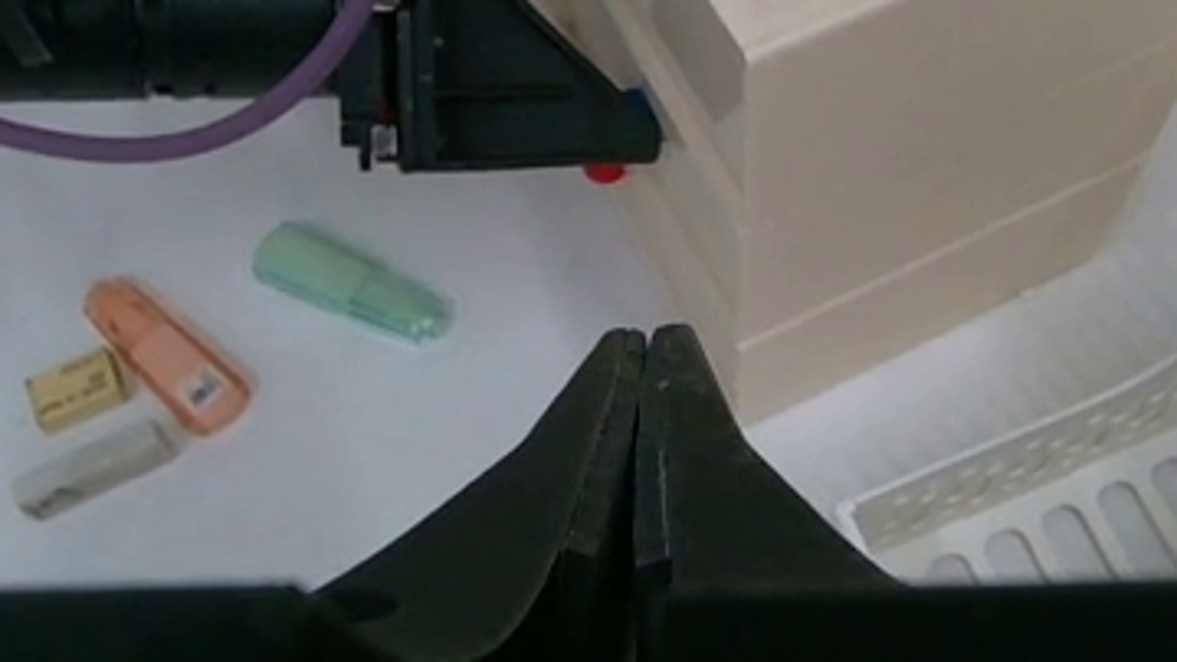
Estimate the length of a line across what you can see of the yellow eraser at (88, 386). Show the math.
Real size ≈ 3.4 cm
Endpoints: (34, 407), (120, 374)
Size in pixels = √((120 − 34)² + (407 − 374)²) = 92 px
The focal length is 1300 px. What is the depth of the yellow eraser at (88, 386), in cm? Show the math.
Distance = focal length × real size ÷ size in pixels = 1300 × 3.4 ÷ 92 = 48.0 cm
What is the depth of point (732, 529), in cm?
8.7
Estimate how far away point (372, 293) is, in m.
0.520
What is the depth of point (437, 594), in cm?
7.6
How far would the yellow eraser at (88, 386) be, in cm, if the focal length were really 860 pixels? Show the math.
Distance = focal length × real size ÷ size in pixels = 860 × 3.4 ÷ 92 = 31.8 cm
